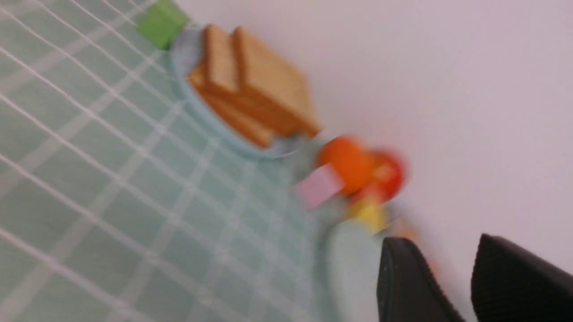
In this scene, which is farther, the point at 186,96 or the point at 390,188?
the point at 390,188

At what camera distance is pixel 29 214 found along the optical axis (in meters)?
0.223

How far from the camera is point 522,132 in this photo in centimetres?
57.9

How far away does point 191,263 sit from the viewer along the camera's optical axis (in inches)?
11.24

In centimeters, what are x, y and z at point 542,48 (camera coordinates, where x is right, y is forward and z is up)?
(32.1, 51.6, 15.0)

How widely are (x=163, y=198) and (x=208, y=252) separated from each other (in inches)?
2.08

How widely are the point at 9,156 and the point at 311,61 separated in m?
0.397

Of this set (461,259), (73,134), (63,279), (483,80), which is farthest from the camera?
(461,259)

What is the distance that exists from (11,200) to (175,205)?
0.354ft

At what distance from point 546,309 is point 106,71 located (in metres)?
0.357

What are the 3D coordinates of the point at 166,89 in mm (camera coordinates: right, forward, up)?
(-119, 394, 75)

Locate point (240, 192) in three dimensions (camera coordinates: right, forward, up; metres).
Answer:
(-0.046, 0.375, -0.025)

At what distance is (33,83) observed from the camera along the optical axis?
28.7 centimetres

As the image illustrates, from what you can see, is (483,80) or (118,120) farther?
(483,80)

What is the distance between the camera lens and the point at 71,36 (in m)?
0.351

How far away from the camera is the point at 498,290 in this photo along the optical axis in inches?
4.02

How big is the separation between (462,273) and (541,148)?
25.8 centimetres

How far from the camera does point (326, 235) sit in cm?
44.0

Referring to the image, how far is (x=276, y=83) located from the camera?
456 millimetres

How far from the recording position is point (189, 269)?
0.280 metres

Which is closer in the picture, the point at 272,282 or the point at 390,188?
the point at 272,282

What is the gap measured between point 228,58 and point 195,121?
0.314ft

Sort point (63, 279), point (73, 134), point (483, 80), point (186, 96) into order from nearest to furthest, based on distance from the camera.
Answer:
1. point (63, 279)
2. point (73, 134)
3. point (186, 96)
4. point (483, 80)
